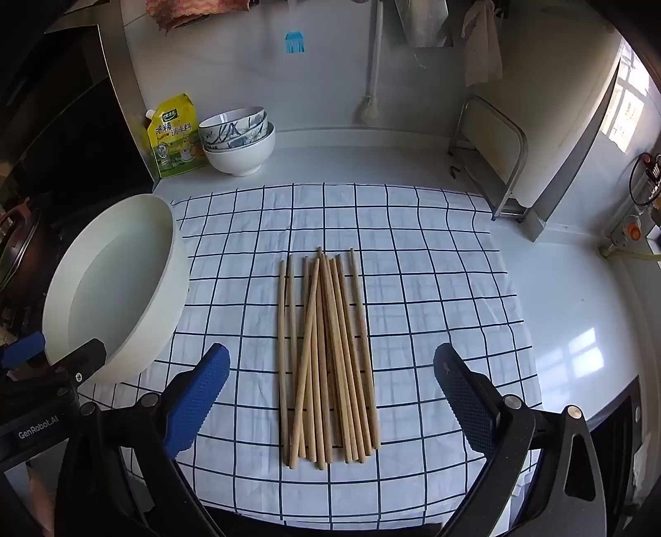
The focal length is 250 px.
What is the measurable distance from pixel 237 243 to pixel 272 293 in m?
0.100

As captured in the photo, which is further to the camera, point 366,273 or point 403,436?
point 366,273

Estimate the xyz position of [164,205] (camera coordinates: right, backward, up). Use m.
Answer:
(-0.226, -0.279, 0.103)

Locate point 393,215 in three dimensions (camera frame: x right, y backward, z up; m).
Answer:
(0.091, -0.358, 0.098)

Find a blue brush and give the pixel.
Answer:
(294, 41)

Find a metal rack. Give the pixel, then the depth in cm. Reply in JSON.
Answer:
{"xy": [496, 157], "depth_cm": 32.6}

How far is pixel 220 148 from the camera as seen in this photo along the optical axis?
34.2 cm

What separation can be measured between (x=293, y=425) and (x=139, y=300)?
0.806 ft

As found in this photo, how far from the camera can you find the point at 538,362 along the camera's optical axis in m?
0.236

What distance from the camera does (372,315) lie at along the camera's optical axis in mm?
280

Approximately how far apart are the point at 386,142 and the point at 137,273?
51.7cm

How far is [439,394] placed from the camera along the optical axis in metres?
0.230

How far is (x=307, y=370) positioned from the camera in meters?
0.243

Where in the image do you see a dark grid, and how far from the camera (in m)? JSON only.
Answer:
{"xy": [434, 289], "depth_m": 0.295}

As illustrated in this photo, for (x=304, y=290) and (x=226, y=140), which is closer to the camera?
(x=304, y=290)

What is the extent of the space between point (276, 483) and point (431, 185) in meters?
0.492

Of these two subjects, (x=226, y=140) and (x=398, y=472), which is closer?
(x=398, y=472)

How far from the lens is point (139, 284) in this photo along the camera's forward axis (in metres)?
0.273

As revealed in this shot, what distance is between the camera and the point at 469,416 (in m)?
0.071

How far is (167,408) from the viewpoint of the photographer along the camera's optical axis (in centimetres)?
6.1
